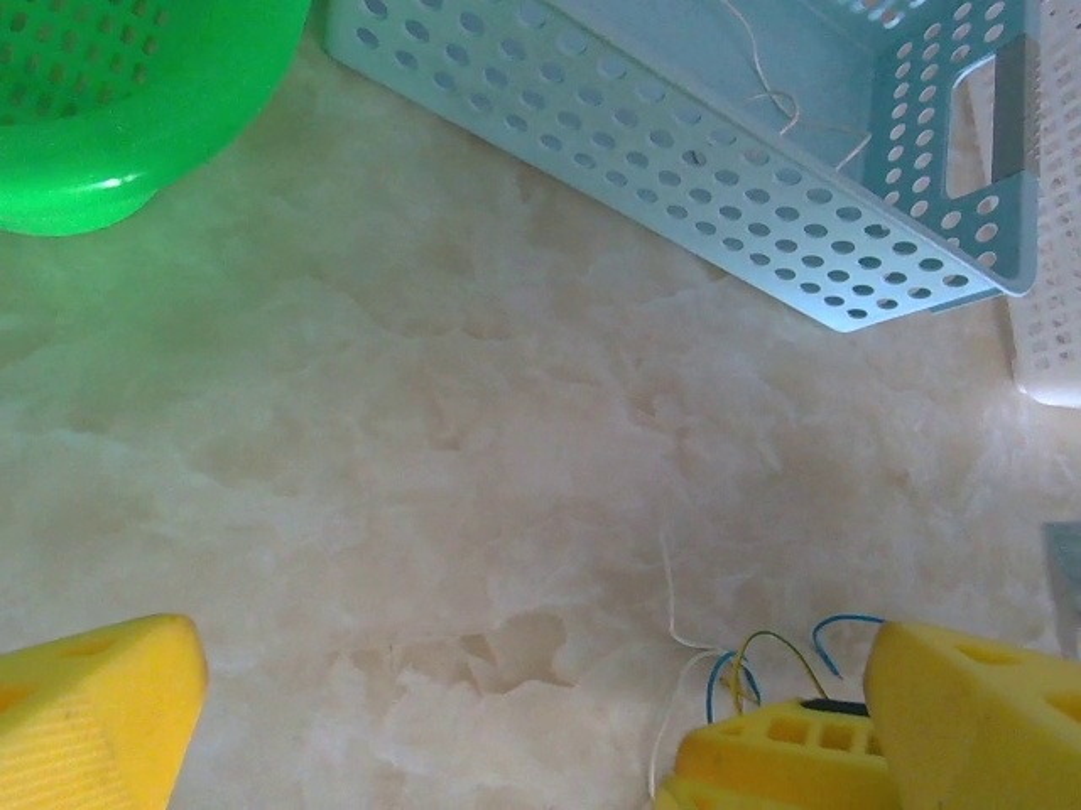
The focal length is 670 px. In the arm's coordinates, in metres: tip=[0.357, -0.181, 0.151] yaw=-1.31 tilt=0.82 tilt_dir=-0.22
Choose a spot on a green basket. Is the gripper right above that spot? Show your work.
Green basket: pixel (73, 58)
Where the gripper would land: (344, 611)
Gap right in the image ≈ -0.099 m
Gap up in the image ≈ 0.168 m
Image right, in the arm's axes = (cos(yaw), sin(yaw)) = (cos(-1.31), sin(-1.31)) = (0.258, -0.966)
Image up, in the arm's axes = (-sin(yaw), cos(yaw)) = (0.966, 0.258)
Move = gap right * image right + gap up * image up = -0.099 * (0.258, -0.966) + 0.168 * (0.966, 0.258) = (0.137, 0.139) m
Target = tip + move = (0.357, -0.181) + (0.137, 0.139) = (0.494, -0.042) m
Length of the move = sqrt(0.137^2 + 0.139^2) = 0.195 m
Lined up (within 0.02 m)? 0.195 >= 0.02, so no
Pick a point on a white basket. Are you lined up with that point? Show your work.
White basket: pixel (1044, 319)
Where the gripper would land: (344, 611)
Gap right in the image ≈ 0.358 m
Gap up in the image ≈ 0.150 m
Image right, in the arm's axes = (cos(yaw), sin(yaw)) = (cos(-1.31), sin(-1.31)) = (0.258, -0.966)
Image up, in the arm's axes = (-sin(yaw), cos(yaw)) = (0.966, 0.258)
Move = gap right * image right + gap up * image up = 0.358 * (0.258, -0.966) + 0.150 * (0.966, 0.258) = (0.237, -0.307) m
Target = tip + move = (0.357, -0.181) + (0.237, -0.307) = (0.594, -0.488) m
Length of the move = sqrt(0.237^2 + (-0.307)^2) = 0.388 m
Lined up (within 0.02 m)? 0.388 >= 0.02, so no
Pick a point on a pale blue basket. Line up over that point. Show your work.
Pale blue basket: pixel (632, 100)
Where the gripper would land: (344, 611)
Gap right in the image ≈ 0.068 m
Gap up in the image ≈ 0.165 m
Image right, in the arm's axes = (cos(yaw), sin(yaw)) = (cos(-1.31), sin(-1.31)) = (0.258, -0.966)
Image up, in the arm's axes = (-sin(yaw), cos(yaw)) = (0.966, 0.258)
Move = gap right * image right + gap up * image up = 0.068 * (0.258, -0.966) + 0.165 * (0.966, 0.258) = (0.177, -0.023) m
Target = tip + move = (0.357, -0.181) + (0.177, -0.023) = (0.534, -0.204) m
Length of the move = sqrt(0.177^2 + (-0.023)^2) = 0.178 m
Lined up before moving (within 0.02 m)? 0.178 >= 0.02, so no
